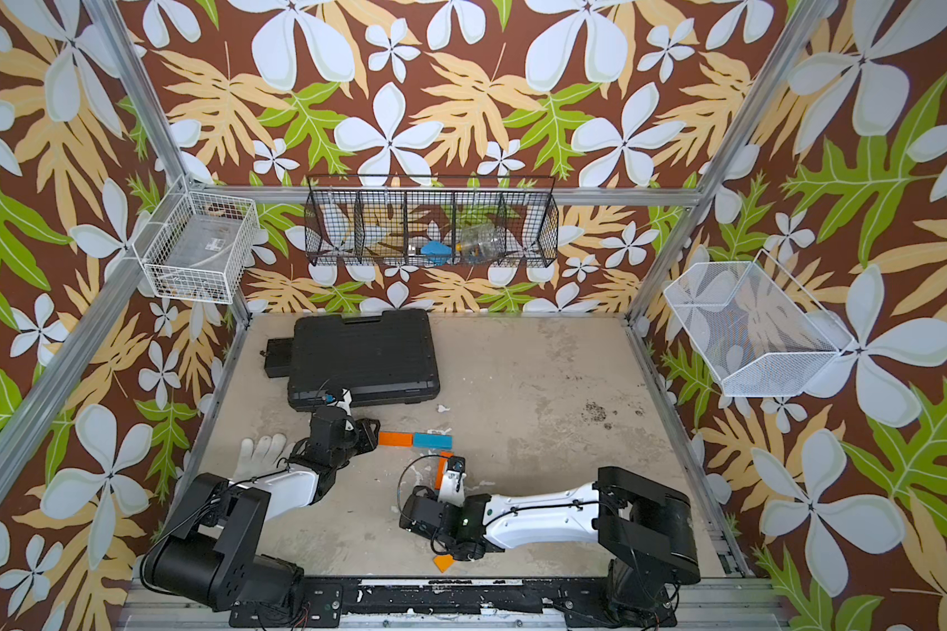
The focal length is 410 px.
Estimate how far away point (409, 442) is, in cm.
95.2
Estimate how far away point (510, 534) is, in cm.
56.1
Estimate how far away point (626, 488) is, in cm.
48.0
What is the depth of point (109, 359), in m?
0.72
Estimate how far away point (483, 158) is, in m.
0.91
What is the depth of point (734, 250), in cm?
88.0
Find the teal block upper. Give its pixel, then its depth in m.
(422, 439), 0.979 m
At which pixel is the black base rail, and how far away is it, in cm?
(636, 604), 62.4 cm
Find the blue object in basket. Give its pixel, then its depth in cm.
(438, 251), 97.1 cm
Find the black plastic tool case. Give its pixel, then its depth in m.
(391, 359), 1.029 m
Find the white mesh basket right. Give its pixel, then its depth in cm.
(761, 335), 80.0 cm
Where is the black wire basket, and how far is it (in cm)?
(382, 219), 98.2 cm
